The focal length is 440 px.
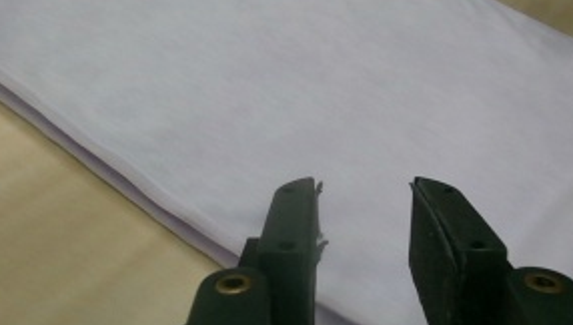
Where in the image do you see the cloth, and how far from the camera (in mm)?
(319, 77), 267 mm

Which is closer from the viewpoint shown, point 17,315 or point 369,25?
point 17,315

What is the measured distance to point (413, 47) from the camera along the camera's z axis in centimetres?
31.9

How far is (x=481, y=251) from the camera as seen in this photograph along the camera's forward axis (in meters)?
0.070

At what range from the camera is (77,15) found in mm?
256

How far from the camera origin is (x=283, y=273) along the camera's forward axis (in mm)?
75

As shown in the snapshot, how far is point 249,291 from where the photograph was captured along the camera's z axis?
68mm

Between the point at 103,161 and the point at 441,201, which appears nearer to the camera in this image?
the point at 441,201

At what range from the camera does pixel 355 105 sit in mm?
256

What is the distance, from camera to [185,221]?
0.582 feet

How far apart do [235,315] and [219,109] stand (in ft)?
0.574

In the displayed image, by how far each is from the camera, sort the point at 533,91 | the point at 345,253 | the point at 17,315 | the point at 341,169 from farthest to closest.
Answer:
the point at 533,91 > the point at 341,169 > the point at 345,253 > the point at 17,315

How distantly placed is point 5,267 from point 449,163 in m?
0.210

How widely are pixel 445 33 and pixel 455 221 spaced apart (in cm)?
30.6

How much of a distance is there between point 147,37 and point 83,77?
4.9 cm

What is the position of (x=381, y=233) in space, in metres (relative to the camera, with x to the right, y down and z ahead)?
(0.044, 0.033, 0.194)

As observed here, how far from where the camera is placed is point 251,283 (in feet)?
0.228

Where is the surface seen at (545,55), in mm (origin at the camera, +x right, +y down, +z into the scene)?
(223, -92, 359)
